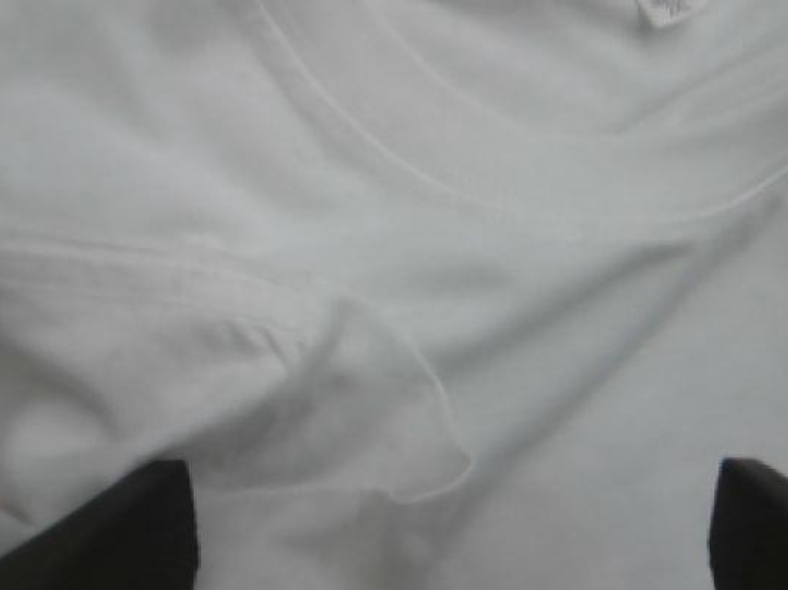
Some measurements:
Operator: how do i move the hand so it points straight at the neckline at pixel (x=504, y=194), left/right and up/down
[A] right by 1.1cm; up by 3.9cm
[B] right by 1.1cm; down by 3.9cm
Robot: A
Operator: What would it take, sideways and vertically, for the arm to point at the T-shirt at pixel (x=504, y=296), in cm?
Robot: right by 1.1cm; up by 1.6cm
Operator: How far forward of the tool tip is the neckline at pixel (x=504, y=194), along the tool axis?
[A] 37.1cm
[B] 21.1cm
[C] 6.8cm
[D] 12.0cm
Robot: C
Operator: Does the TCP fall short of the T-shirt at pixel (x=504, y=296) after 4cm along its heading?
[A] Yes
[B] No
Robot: A
